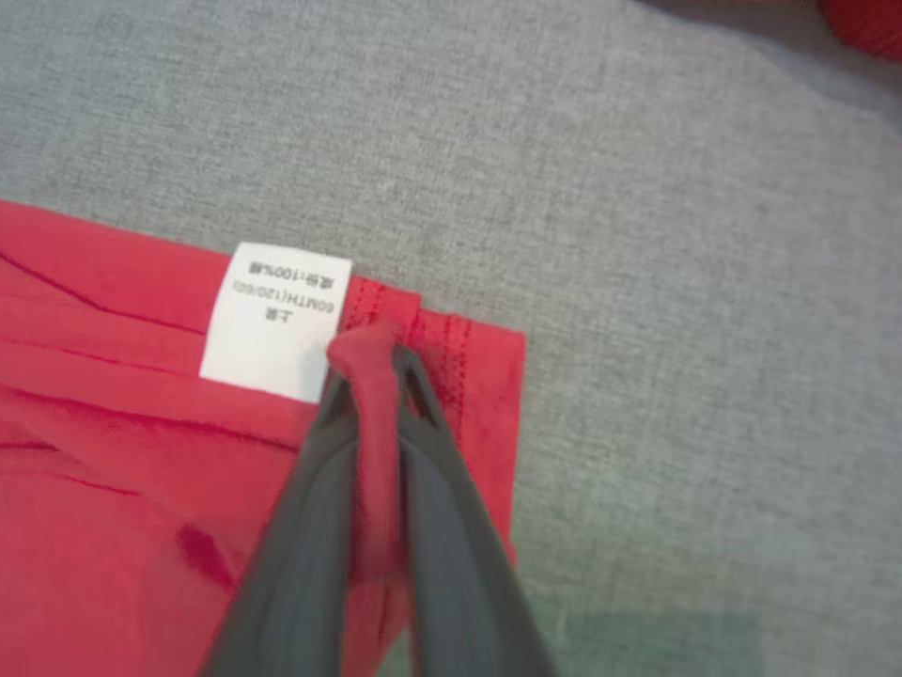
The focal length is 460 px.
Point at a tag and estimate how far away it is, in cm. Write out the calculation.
Location: (279, 319)
Endpoints: (259, 389), (292, 248)
Size in the image = sqrt((292 - 259)^2 + (389 - 248)^2) = 145 px
Real size ≈ 3.2 cm
Depth = focal length * real size / size in the image = 460 * 3.2 / 145 = 10.2 cm
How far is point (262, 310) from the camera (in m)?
0.100
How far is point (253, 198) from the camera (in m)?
0.112
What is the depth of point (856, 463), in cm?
9.8
